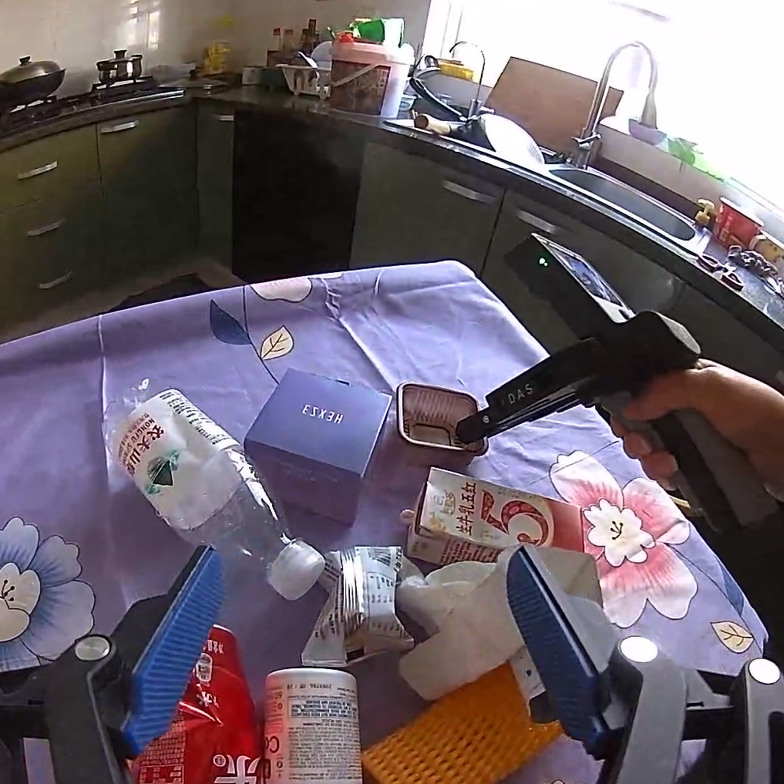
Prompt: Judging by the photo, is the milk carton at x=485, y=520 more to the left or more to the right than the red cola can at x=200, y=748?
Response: right

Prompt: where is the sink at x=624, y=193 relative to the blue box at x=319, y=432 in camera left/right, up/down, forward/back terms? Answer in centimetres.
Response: right: 69.2 centimetres, up: 61.7 centimetres, forward: 67.5 centimetres

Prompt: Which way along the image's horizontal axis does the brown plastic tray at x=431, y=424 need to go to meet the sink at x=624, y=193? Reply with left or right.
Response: right

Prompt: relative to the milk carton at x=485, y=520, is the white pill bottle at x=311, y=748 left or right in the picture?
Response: left

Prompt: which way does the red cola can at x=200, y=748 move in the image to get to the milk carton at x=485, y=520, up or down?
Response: up

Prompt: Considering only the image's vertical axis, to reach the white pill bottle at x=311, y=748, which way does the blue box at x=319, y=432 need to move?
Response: down

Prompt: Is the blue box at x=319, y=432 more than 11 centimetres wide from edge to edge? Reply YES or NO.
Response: NO

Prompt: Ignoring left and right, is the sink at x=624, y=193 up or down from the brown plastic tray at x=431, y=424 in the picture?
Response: up

